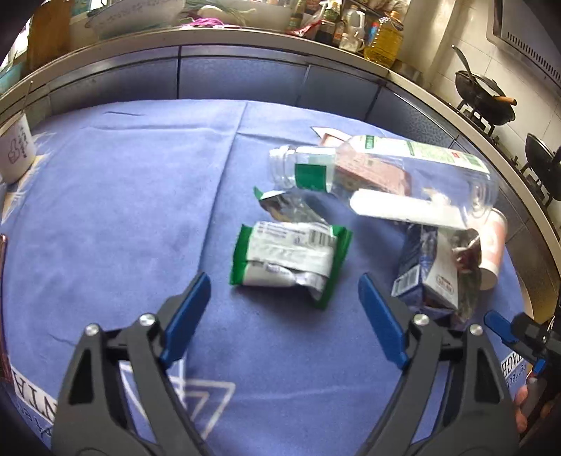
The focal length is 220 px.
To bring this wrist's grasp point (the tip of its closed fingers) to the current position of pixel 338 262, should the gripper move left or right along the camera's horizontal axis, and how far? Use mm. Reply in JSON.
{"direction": "right", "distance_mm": 40}

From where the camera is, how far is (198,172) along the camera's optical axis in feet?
0.646

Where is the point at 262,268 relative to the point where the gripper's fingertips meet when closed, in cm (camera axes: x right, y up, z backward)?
(-1.3, 0.5, -0.4)

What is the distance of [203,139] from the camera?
230 millimetres

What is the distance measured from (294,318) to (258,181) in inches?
5.13

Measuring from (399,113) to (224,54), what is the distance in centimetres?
66.1

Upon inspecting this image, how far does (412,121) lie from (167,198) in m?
0.837

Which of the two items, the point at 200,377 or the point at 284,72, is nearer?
the point at 200,377

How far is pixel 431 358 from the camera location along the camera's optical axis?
0.049 m

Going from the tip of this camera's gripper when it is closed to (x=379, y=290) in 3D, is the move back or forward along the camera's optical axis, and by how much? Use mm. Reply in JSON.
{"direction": "back", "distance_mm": 38}

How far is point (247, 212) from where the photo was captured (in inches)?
7.20

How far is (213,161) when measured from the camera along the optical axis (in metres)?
0.210

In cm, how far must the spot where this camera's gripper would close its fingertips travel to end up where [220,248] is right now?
5.7

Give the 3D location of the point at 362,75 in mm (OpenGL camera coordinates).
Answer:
(293, 550, -641)

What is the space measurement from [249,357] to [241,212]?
0.377ft

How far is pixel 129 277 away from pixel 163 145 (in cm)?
16.1

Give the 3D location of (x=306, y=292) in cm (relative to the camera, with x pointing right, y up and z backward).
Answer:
(1.6, -5.1, -15.2)

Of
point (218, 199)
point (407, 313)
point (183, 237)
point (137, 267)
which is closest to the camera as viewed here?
point (407, 313)

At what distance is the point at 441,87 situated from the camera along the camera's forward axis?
0.818 metres

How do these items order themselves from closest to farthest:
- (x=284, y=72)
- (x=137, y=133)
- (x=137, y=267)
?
(x=137, y=267) → (x=137, y=133) → (x=284, y=72)

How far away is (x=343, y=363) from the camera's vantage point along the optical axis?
0.405 ft

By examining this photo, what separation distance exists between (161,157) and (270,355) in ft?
0.705

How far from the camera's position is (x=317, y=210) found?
20.2 centimetres

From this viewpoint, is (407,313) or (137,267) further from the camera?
(137,267)

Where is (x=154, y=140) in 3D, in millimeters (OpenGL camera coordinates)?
(-159, 100, -217)

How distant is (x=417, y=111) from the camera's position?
2.016 feet
